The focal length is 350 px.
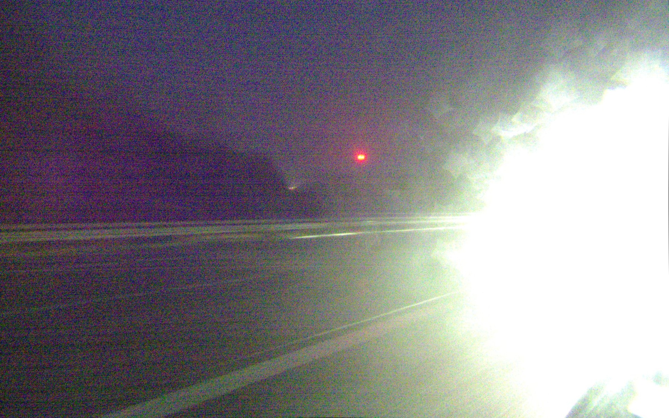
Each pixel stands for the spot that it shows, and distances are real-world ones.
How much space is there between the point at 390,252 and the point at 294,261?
3.68m

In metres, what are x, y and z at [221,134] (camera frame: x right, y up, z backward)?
(-6.54, 4.11, -20.92)

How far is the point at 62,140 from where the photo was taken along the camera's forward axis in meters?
15.9

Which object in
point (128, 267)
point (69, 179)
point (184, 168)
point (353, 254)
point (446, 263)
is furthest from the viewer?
point (184, 168)

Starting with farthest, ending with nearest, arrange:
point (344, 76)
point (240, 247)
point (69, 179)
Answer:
point (69, 179) > point (240, 247) > point (344, 76)

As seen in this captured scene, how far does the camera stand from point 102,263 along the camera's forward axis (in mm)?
8833

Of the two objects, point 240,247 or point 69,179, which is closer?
point 240,247

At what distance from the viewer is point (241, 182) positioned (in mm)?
23563

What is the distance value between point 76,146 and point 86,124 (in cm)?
205

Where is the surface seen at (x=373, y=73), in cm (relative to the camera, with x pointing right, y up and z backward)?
(13, 38, -103)

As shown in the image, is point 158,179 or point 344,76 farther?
point 158,179

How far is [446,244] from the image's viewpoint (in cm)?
1503

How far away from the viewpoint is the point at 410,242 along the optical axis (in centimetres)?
1530

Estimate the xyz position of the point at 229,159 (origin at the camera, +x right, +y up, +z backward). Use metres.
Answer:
(-7.16, 3.15, -24.65)

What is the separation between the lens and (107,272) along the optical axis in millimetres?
7530

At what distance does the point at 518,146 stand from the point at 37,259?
1159 centimetres

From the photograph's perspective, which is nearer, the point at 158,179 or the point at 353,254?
the point at 353,254

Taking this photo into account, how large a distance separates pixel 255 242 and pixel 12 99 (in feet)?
36.2

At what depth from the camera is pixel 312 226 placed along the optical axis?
1926 centimetres

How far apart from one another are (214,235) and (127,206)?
5.32 metres

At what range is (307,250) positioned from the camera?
38.7 feet

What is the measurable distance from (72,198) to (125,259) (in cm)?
875

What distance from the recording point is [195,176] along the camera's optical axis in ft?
67.5
